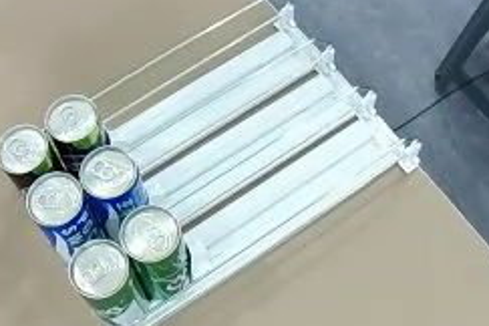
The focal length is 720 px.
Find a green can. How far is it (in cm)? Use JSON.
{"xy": [149, 230], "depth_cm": 60.7}
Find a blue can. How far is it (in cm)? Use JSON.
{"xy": [55, 198], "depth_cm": 62.0}
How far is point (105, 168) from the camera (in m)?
0.632
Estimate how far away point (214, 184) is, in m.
0.774
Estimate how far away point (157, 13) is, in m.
0.885
